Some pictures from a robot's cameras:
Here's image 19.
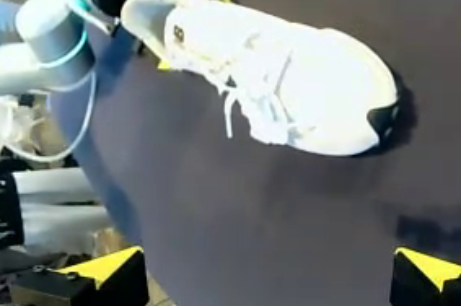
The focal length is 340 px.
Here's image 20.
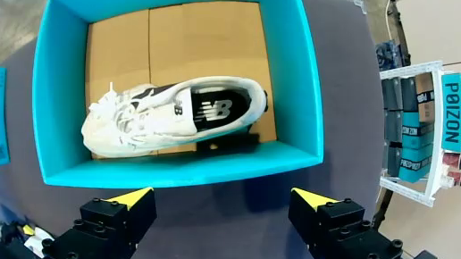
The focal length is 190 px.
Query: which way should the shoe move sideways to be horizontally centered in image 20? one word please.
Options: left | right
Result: right
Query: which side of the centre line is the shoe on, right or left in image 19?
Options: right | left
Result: right
